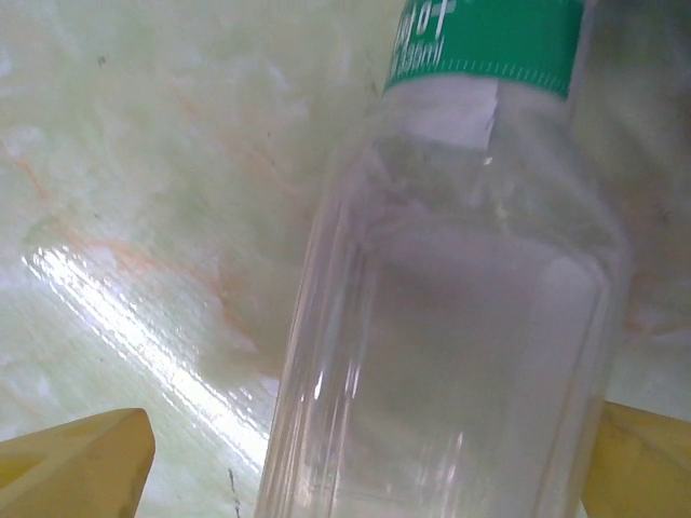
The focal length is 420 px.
distance from the table at <130, 162> to pixel <73, 294> (cm): 4.4
distance from pixel <235, 148> to pixel <431, 377> (cm): 8.7
distance from pixel <333, 41> to pixel <533, 226> (cm): 7.5
distance from pixel <160, 260> to pixel <94, 482> (cm): 6.4
pixel <94, 482>-to-pixel <235, 148> depth gap (cm): 4.4
the table at <130, 162> distance from lens (cm): 12.0
